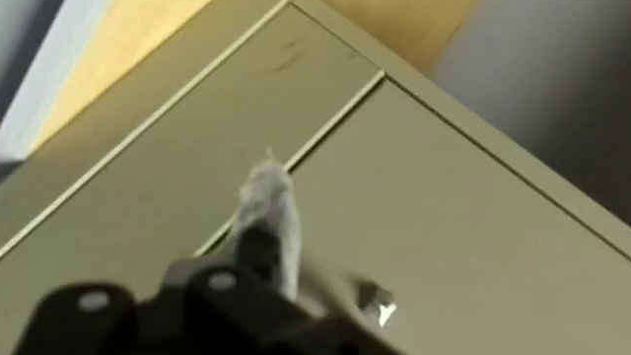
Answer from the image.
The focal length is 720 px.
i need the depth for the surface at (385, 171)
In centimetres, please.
Its depth is about 45.3 cm.
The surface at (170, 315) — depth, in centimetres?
About 11.5 cm.
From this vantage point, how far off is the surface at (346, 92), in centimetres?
Around 47.5 cm.
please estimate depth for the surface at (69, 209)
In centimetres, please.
The surface at (69, 209) sits about 44.9 cm away.
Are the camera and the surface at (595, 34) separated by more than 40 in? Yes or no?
yes
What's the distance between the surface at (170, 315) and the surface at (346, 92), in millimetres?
Around 371 mm, point to point.
